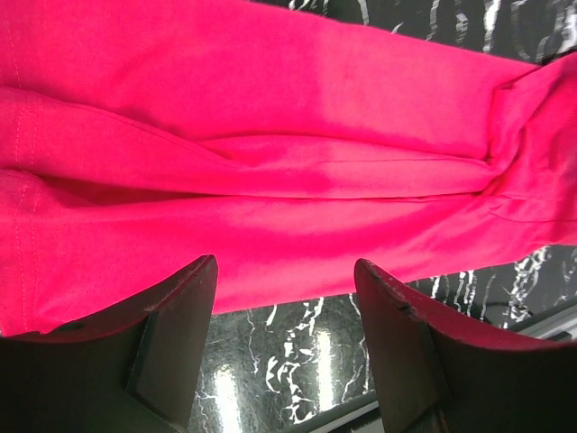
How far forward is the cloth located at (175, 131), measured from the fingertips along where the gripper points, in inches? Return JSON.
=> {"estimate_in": 3.8}
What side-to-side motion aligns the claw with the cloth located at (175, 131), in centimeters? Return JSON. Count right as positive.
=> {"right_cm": -6.8}
